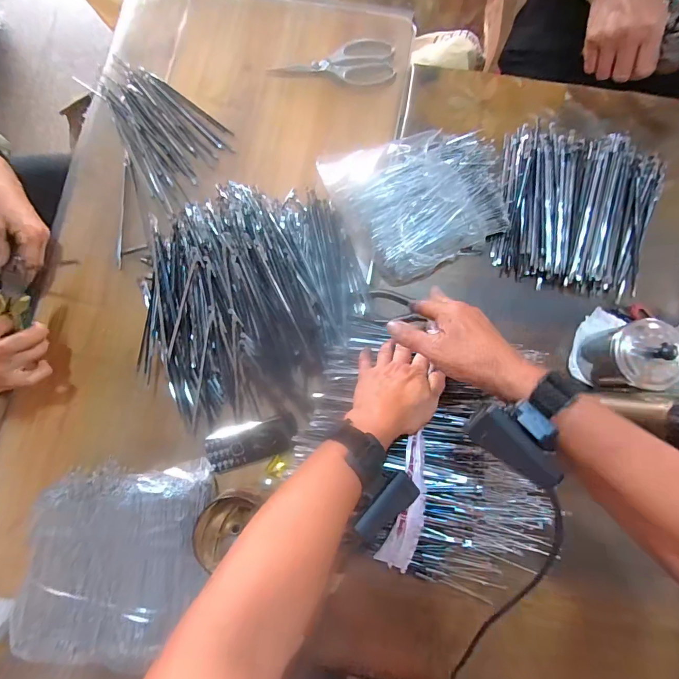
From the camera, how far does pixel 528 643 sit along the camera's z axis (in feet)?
1.690

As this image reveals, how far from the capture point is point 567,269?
52.5 cm

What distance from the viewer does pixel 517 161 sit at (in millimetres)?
555

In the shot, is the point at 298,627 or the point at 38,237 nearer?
the point at 298,627

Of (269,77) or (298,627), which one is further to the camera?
(269,77)

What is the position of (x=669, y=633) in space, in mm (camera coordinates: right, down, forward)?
(419, 373, 500)

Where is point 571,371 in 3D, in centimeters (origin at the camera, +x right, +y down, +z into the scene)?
(31.8, 4.4, 53.6)

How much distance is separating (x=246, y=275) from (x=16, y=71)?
1.657m

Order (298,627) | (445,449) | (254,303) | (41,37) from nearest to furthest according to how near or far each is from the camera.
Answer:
(298,627) → (445,449) → (254,303) → (41,37)

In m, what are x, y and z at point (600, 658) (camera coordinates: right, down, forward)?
(0.342, 0.416, 0.516)

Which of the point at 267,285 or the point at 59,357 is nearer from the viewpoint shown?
the point at 267,285

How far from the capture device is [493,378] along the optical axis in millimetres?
316

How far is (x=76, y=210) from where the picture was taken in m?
0.607

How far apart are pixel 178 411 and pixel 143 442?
0.226ft

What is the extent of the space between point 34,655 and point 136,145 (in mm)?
672

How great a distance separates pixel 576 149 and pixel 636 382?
32.9 cm

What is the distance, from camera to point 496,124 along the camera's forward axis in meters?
0.583

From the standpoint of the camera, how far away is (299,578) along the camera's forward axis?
27.0cm

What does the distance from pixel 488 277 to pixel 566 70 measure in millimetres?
455

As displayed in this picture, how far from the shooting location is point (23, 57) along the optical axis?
1.415 m

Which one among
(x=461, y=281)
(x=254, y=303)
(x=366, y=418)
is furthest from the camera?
(x=461, y=281)

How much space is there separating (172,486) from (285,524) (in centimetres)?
26.3

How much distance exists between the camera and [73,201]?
23.92 inches
